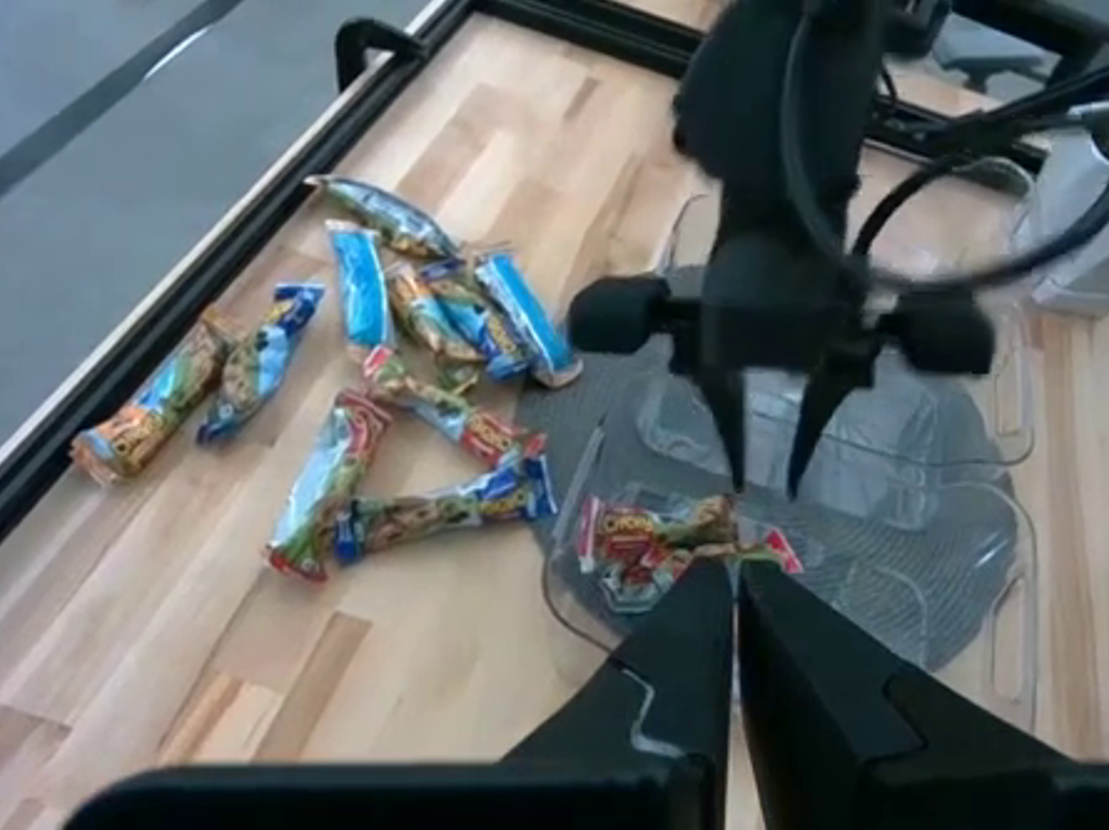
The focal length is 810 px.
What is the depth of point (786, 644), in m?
0.080
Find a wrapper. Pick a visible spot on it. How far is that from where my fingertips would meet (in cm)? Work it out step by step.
Where the fingertips would meet: pixel (734, 592), depth ≈ 11.0 cm
Wrapper: pixel (118, 444), depth ≈ 44.7 cm
Forward = object depth - fingertip depth = 44.7 - 11.0 = 33.7 cm
Right of the fingertips ≈ -31.2 cm
Down from the fingertips ≈ -2.3 cm
Distance = √(forward² + right² + down²) = √(33.7² + (-31.2)² + (-2.3)²) = 46.0 cm
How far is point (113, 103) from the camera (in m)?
1.599
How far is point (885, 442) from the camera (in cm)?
57.1
